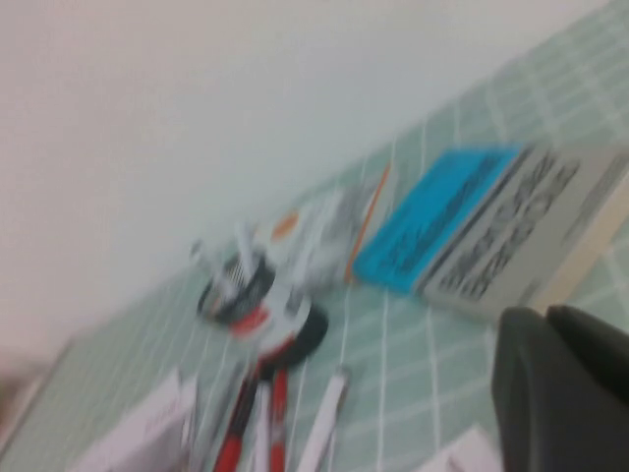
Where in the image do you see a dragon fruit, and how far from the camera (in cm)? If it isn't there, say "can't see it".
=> can't see it
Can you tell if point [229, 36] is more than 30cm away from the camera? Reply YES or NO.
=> YES
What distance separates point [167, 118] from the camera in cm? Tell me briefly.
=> Measured from the camera, point [167, 118] is 82.9cm away.
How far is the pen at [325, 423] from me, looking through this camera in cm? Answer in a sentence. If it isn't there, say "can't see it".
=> The picture puts the pen at [325, 423] at a depth of 46.6cm.
